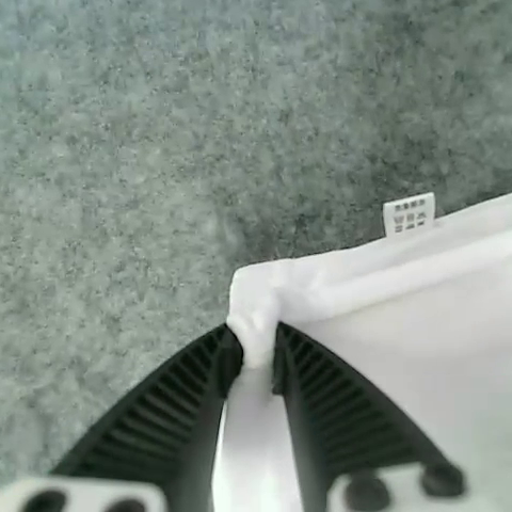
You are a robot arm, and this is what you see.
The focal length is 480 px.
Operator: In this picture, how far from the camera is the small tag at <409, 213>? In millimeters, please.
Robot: 146 millimeters.
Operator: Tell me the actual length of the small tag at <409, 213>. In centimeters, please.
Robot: 1.5 centimeters.
